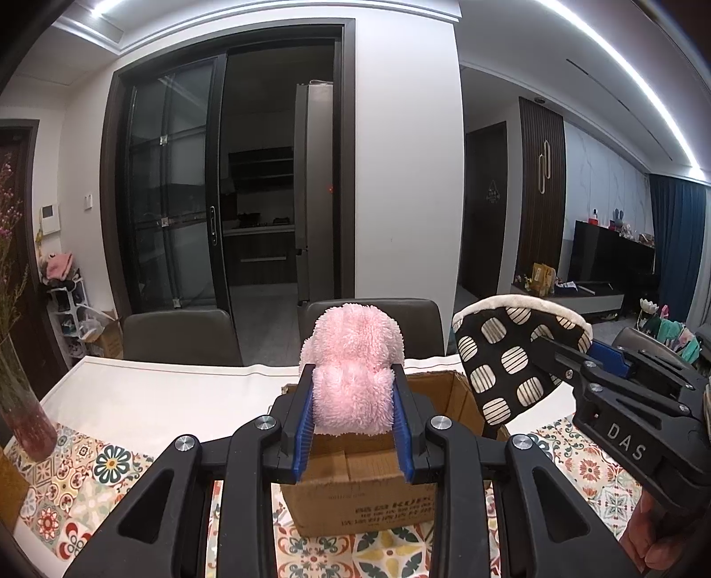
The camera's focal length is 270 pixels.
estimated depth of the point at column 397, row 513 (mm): 230
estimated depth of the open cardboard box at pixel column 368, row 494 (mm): 202
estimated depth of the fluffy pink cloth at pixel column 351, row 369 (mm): 101
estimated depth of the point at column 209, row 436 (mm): 392
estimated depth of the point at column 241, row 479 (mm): 52
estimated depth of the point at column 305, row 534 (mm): 234
